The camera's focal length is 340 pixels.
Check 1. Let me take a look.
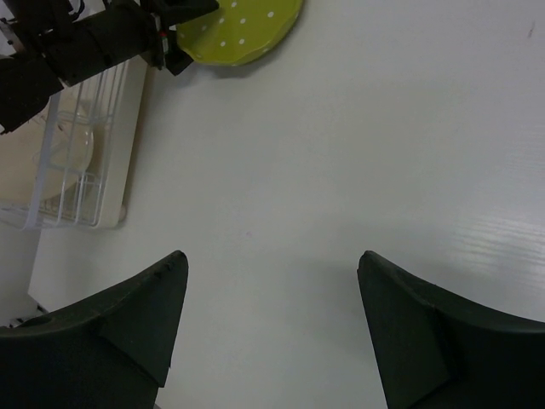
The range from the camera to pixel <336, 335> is 32.3 centimeters.
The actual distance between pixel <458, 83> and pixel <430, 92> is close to 2.3 centimeters.
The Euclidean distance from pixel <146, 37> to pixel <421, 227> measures 38.4 centimeters.
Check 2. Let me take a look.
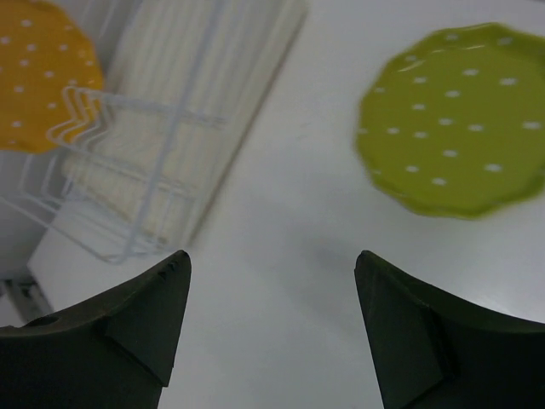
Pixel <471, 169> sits 31.3 centimeters from the camera.
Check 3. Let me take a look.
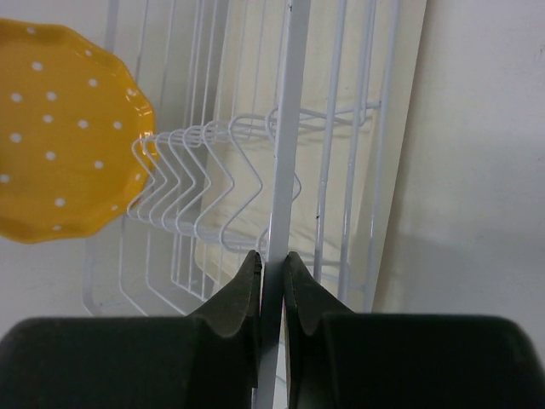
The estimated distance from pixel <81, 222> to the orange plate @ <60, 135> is 8.3 centimeters.
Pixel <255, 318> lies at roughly 7.6 centimeters from the camera.
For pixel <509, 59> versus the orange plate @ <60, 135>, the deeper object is the orange plate @ <60, 135>.
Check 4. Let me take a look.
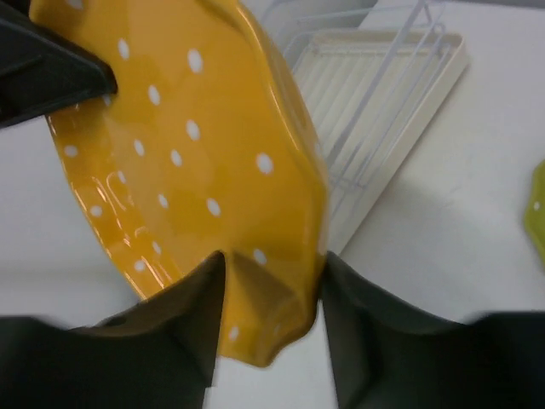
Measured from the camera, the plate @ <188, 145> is 14.1 centimeters away.
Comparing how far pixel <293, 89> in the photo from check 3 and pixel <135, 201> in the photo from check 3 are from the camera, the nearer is pixel <293, 89> in the photo from check 3.
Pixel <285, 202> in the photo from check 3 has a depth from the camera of 12.4 centimeters.
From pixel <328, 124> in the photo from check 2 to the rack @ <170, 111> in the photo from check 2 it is 24.2 centimeters.
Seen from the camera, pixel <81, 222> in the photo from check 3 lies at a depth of 32.2 centimeters.
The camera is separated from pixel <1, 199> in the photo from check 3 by 28.6 centimeters.
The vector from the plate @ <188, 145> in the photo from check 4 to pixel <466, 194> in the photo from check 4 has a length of 31.9 centimeters.
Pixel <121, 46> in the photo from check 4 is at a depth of 14.5 centimeters.
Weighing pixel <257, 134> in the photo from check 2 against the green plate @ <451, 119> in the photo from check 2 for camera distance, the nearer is the green plate @ <451, 119> in the photo from check 2.
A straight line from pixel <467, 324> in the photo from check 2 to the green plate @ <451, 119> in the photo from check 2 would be 31.3 centimeters long.
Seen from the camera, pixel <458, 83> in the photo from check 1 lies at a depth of 29.0 centimeters.
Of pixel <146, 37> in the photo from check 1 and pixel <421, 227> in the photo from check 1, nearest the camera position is pixel <421, 227> in the photo from check 1.
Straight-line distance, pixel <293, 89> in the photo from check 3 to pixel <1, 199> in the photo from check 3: 29.6 centimeters.
